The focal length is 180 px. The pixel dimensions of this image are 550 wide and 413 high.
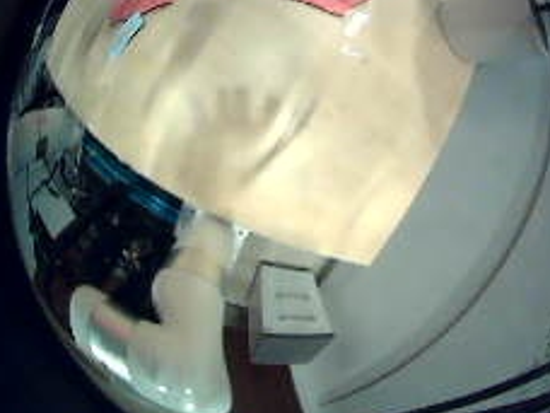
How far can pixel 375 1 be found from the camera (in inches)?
5.56

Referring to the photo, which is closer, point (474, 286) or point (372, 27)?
point (372, 27)

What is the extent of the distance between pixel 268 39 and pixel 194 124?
0.17 m

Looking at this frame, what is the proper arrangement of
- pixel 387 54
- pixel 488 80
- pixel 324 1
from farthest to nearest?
1. pixel 488 80
2. pixel 387 54
3. pixel 324 1

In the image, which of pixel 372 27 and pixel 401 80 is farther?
pixel 401 80

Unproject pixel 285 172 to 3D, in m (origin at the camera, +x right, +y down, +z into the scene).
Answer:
(0.016, -0.053, 0.291)

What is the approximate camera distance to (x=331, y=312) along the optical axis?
1.09 metres

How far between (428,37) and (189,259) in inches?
21.99

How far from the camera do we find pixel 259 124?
25.7cm

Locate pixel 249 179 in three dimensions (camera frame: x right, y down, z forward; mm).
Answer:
(-41, -41, 297)

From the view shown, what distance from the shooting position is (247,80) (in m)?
0.23

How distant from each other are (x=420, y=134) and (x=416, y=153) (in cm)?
4.2

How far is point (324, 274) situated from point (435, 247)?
81.3 centimetres

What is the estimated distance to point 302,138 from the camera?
10.46 inches

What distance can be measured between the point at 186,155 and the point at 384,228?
404 mm

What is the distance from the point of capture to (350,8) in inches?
6.09

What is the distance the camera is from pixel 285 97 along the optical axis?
237 millimetres

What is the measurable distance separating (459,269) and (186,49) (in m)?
0.98

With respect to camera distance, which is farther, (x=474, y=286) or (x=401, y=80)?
(x=474, y=286)

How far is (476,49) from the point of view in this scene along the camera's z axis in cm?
10.4

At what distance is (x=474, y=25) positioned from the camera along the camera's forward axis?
0.07 meters

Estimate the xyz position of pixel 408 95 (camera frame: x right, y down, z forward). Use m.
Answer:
(0.234, -0.193, 0.221)

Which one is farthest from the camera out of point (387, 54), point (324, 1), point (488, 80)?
point (488, 80)
